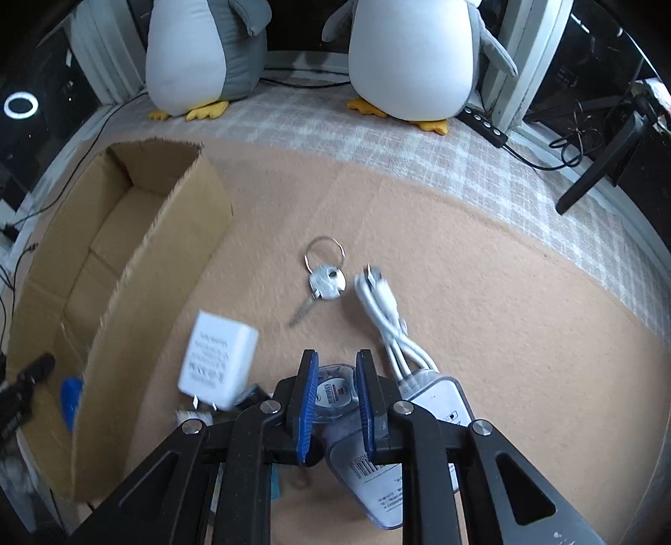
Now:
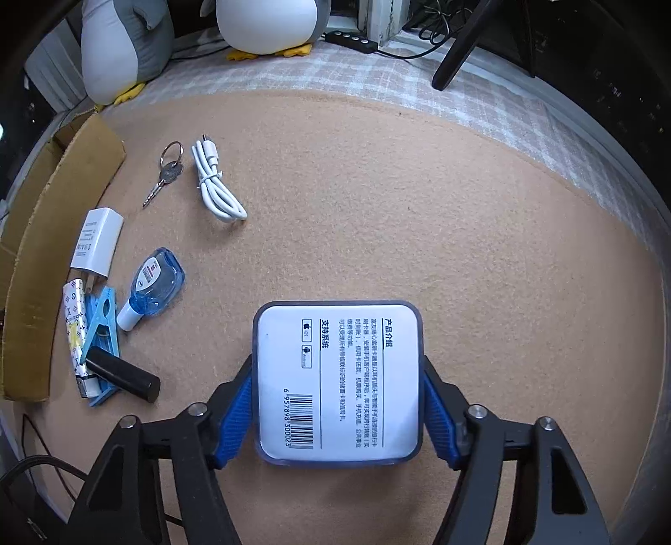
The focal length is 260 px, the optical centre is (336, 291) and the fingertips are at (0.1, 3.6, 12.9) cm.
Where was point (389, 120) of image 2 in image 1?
[539, 265]
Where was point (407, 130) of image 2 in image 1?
[550, 279]
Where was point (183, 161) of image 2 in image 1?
[344, 272]
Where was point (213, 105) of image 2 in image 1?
[361, 185]
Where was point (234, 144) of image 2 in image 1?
[410, 267]
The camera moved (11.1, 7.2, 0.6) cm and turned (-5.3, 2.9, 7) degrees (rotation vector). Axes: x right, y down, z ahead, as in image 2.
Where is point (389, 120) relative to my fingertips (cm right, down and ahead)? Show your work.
In image 1: (539, 265)
Lens distortion: too large to triangulate
Estimated depth ≈ 16.0 cm
Right of the camera ≈ 3.9 cm
Down from the camera ≈ -12.7 cm
Offset = (right, down, depth) - fingertips = (3.9, -12.7, 16.0) - (0.1, 3.6, 12.9) = (3.8, -16.3, 3.1) cm
Would closing now pinch that exact spot? no
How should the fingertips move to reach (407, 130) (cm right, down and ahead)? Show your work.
In image 1: (550, 279)
Lens distortion: too large to triangulate
Estimated depth ≈ 15.8 cm
Right of the camera ≈ 5.2 cm
Down from the camera ≈ -11.7 cm
Offset = (right, down, depth) - fingertips = (5.2, -11.7, 15.8) - (0.1, 3.6, 12.9) = (5.1, -15.3, 2.9) cm
Would closing now pinch that exact spot? no
